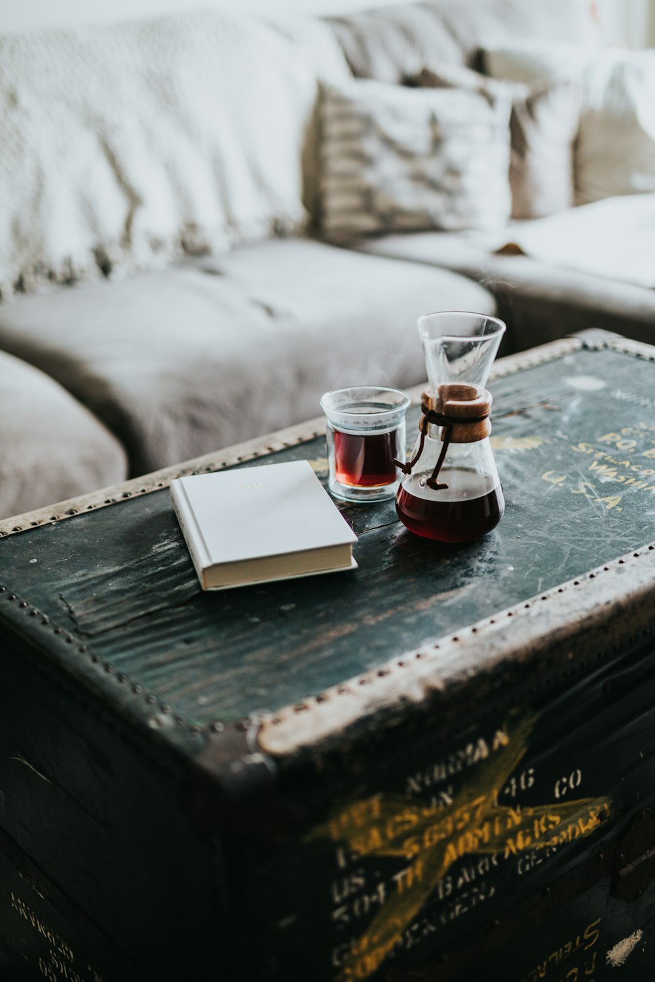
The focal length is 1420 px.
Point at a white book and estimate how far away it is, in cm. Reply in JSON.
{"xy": [261, 526], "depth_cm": 131.8}
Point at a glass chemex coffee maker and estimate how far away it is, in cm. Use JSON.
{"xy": [454, 432], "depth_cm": 131.1}
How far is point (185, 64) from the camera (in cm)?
256.6
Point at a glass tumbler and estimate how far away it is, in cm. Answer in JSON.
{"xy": [364, 441], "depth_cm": 141.4}
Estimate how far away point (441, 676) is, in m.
1.17
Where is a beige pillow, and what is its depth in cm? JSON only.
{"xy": [411, 158], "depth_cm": 270.4}
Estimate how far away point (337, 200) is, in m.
2.75
